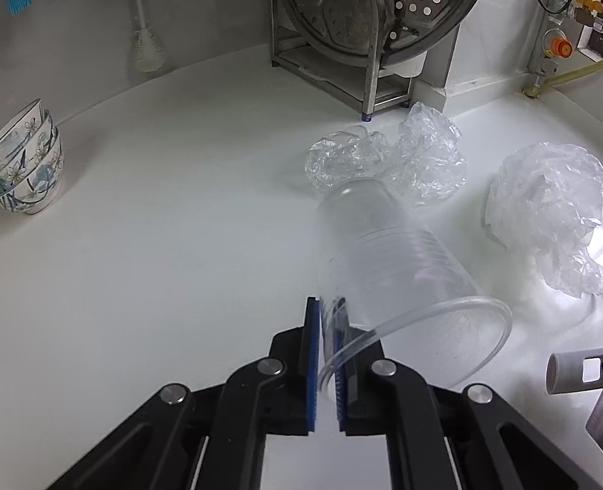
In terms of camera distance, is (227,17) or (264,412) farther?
(227,17)

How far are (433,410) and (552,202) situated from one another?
0.228 m

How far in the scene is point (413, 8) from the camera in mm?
215

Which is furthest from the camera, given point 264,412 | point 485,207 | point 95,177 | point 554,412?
point 95,177

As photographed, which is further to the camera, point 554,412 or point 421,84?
point 421,84

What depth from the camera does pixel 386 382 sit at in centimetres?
7.5

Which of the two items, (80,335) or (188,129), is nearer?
(80,335)

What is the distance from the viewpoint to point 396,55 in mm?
258

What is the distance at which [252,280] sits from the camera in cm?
22.0

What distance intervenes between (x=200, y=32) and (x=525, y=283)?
0.483m

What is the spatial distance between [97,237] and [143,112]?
0.217 meters

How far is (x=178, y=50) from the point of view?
1.130ft

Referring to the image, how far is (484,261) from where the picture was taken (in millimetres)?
223

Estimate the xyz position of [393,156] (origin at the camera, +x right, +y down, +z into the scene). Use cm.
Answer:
(7.7, -7.4, 24.7)

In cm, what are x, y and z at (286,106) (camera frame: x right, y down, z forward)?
(-2.0, -17.0, 35.6)

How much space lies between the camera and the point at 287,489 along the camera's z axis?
0.453ft

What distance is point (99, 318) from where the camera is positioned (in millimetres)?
199

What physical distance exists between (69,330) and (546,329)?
37.9cm

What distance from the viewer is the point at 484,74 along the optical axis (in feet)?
1.122

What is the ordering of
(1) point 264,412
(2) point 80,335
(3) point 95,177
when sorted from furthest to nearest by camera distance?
(3) point 95,177 → (2) point 80,335 → (1) point 264,412

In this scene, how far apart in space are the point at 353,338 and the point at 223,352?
12.6cm

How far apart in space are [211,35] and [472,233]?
0.416 metres

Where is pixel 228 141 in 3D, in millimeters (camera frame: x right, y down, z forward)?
(-80, -110, 316)
